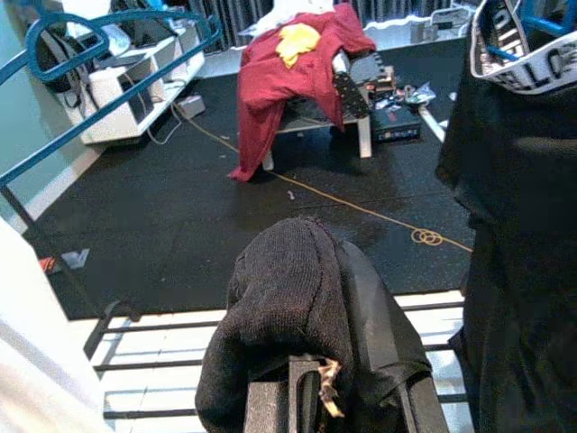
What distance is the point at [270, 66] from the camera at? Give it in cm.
approx. 140.7cm
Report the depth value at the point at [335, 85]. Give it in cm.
approx. 121.9cm
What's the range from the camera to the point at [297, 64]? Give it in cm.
approx. 139.8cm
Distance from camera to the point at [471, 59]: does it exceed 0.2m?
yes
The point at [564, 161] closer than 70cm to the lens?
yes
